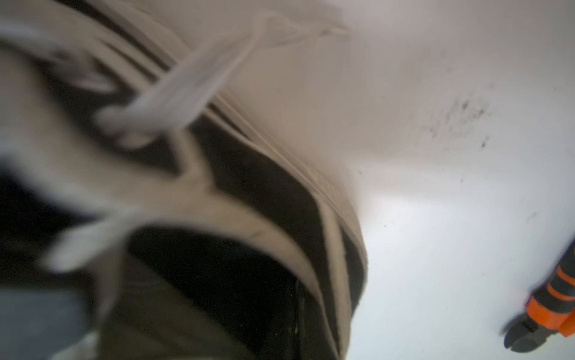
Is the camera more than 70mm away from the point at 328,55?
Yes.
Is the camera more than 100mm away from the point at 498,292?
Yes.
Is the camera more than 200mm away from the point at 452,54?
No.
